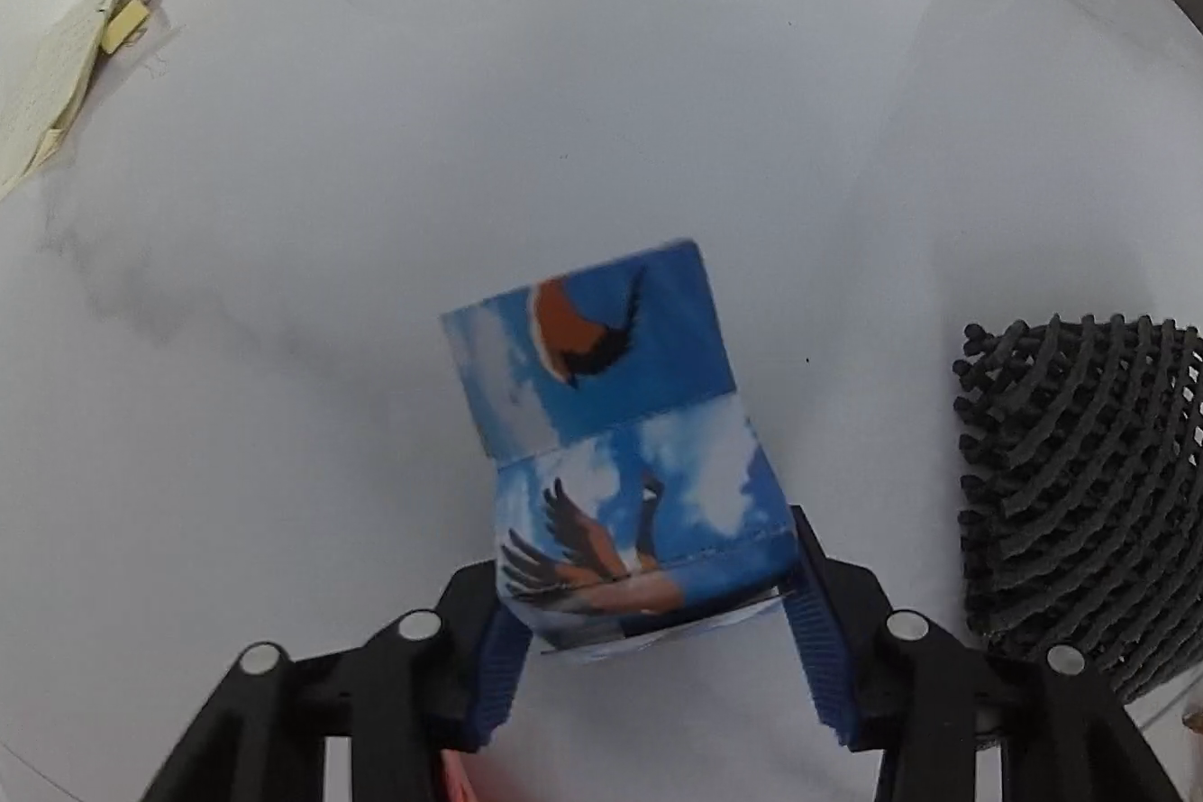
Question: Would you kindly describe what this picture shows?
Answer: A black gripper with blue ridged pads holds a folded-looking item printed with birds in a blue sky, over a whitish surface with a dark mesh-like material on the right and a pale yellowish item in the top left corner.

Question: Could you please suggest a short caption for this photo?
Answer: A robotic gripper holds a blue item printed with birds and clouds above a pale surface.

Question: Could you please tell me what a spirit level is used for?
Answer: A spirit level is used to check whether a surface is perfectly horizontal or vertical.

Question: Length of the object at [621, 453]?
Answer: 65 mm

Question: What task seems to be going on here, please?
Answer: Gripping a picture-covered item

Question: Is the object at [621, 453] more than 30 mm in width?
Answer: yes

